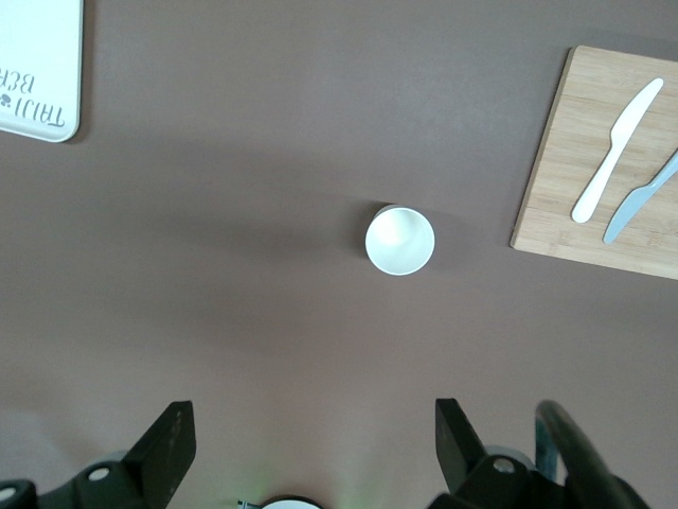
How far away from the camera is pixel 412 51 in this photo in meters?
0.469

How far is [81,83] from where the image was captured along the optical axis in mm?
496

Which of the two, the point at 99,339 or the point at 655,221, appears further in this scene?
the point at 99,339

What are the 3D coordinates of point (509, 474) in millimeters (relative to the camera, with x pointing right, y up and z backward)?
(41, -53, -99)

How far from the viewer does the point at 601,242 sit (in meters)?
0.510

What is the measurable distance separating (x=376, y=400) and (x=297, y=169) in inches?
13.94

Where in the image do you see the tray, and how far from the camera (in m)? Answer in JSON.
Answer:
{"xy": [37, 64], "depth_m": 0.490}

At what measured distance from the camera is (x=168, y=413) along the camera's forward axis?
0.138 m

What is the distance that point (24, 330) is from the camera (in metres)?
0.604

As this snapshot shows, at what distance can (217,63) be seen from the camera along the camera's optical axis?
0.483 meters

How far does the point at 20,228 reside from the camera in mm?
556

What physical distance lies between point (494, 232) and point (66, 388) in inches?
26.61

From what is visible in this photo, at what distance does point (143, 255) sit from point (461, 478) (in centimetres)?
54.2

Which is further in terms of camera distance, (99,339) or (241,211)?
(99,339)

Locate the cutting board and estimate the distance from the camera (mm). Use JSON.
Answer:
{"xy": [550, 179], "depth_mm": 492}

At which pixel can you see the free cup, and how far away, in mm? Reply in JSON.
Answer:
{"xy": [399, 240], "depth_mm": 519}

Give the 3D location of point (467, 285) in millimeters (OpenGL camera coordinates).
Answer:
(170, -40, -550)

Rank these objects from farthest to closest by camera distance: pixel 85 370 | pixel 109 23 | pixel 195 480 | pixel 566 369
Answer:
pixel 195 480 > pixel 85 370 > pixel 566 369 > pixel 109 23

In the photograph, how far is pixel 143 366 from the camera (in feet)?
2.009

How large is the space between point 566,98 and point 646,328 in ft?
1.094
